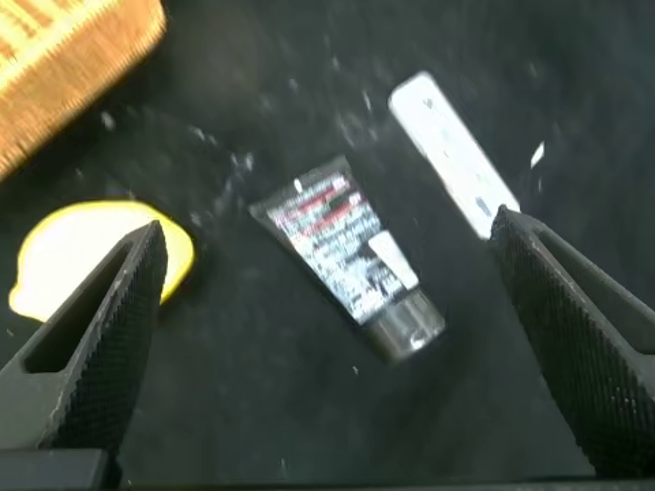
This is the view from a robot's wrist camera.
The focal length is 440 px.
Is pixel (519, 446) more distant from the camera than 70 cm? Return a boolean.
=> False
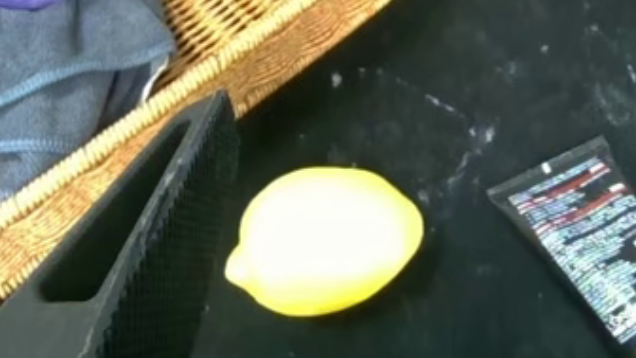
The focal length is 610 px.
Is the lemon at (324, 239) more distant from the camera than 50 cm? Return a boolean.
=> False
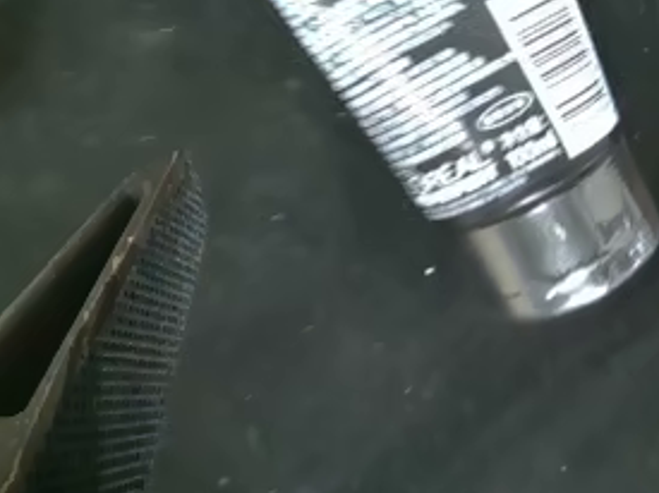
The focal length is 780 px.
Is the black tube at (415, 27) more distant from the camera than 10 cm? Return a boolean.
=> True
